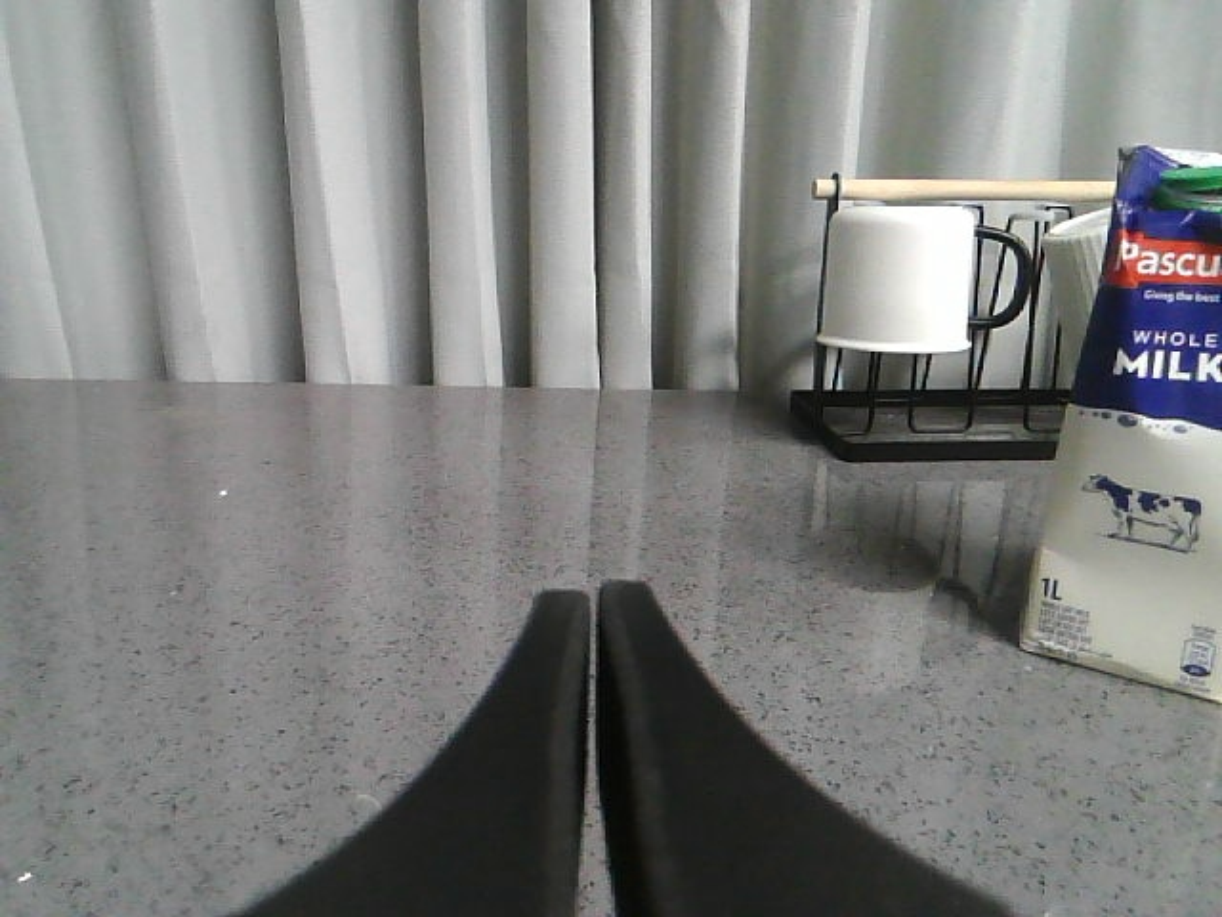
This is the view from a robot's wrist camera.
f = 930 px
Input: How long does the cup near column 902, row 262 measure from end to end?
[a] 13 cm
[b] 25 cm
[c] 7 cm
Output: a
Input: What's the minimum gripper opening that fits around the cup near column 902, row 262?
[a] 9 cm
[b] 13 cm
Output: a
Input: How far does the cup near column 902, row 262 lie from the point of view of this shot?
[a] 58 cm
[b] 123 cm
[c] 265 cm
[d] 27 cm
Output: a
